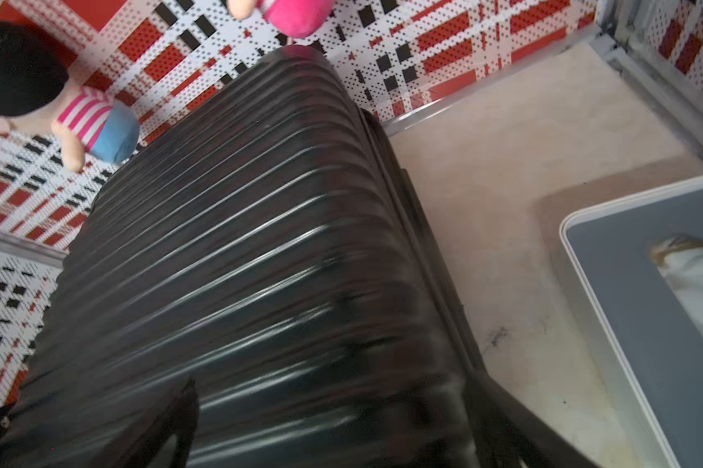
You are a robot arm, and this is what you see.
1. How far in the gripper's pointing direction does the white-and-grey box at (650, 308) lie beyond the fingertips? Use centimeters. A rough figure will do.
approximately 9 centimeters
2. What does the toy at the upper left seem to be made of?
It seems to be made of soft plush fabric.
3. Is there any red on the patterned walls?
Yes, there are red patches.
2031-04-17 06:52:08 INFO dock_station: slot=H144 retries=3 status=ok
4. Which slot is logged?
The logged slot is H144.
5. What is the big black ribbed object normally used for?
Carrying belongings when travelling
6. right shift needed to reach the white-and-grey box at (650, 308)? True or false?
true
